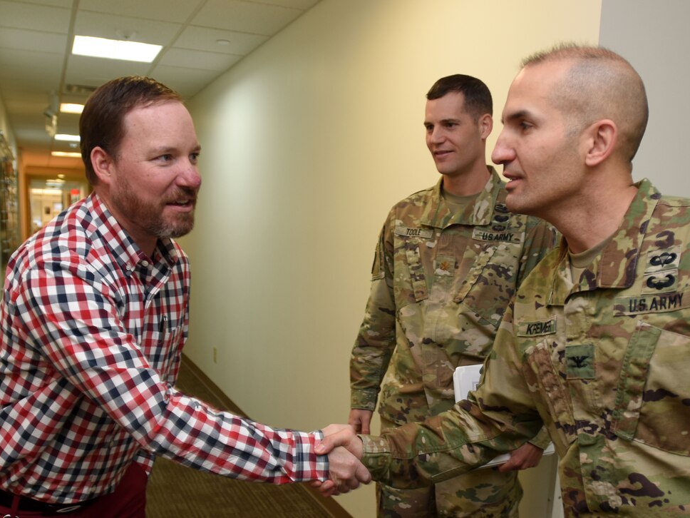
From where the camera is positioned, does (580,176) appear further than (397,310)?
No

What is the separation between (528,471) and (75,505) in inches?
58.0

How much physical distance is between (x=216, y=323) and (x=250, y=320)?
3.75 ft

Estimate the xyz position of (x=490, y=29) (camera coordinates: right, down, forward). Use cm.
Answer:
(53, -84, 241)

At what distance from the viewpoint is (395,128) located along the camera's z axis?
10.1 ft

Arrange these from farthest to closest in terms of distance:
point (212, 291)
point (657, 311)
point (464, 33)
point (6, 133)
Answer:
point (6, 133)
point (212, 291)
point (464, 33)
point (657, 311)

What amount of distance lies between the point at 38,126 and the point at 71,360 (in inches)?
381

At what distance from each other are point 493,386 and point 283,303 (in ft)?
10.1

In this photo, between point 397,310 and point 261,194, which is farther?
point 261,194

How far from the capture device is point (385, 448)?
1.63m

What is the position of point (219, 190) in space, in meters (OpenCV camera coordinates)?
(-1.18, -0.65, 6.18)

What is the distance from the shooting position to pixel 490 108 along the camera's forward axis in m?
2.19

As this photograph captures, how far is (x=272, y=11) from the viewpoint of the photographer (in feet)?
13.5

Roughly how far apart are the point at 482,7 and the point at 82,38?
3.53 m

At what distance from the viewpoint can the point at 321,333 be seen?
3844 millimetres

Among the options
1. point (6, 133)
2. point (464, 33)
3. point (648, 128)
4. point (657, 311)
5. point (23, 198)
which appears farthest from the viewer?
point (23, 198)

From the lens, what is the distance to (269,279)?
4765 millimetres

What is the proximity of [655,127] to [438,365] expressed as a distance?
103 cm

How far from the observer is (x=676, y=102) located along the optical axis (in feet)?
6.89

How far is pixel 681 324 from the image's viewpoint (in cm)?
110

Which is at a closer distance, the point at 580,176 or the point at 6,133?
the point at 580,176

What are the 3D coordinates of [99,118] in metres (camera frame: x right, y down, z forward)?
(-0.57, -0.33, 1.53)

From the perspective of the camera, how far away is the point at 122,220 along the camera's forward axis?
4.99 feet
